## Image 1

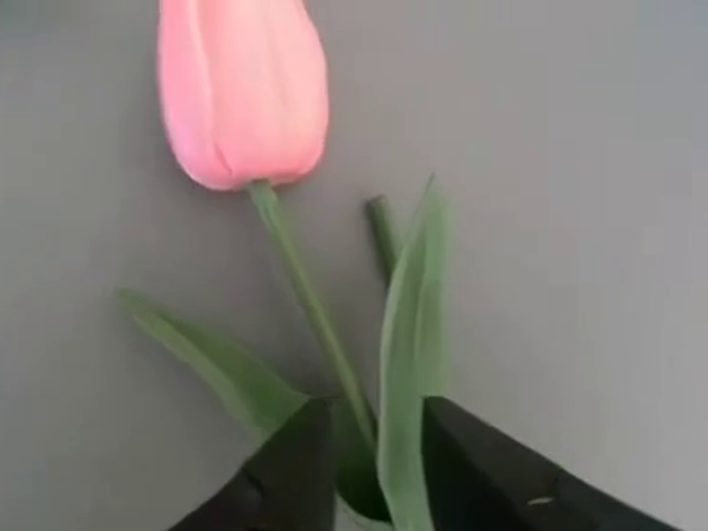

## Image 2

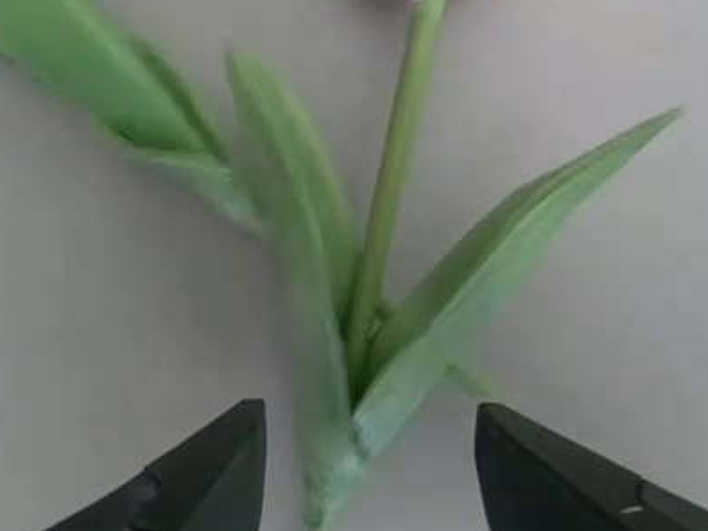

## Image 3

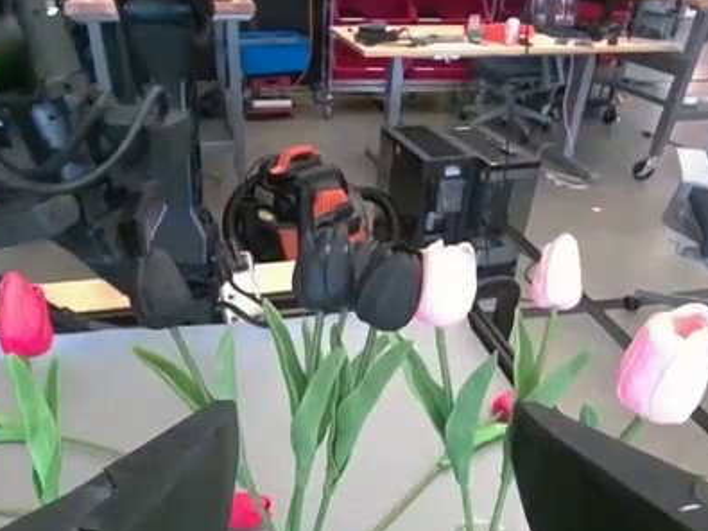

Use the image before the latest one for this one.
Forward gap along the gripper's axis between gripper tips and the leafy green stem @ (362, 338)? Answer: Close to 0.7 centimetres.
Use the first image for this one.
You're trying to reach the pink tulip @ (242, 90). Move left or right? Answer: left
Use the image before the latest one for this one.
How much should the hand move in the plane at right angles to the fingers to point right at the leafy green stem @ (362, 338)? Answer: It needs 0.3 centimetres to the left and 1.4 centimetres up.
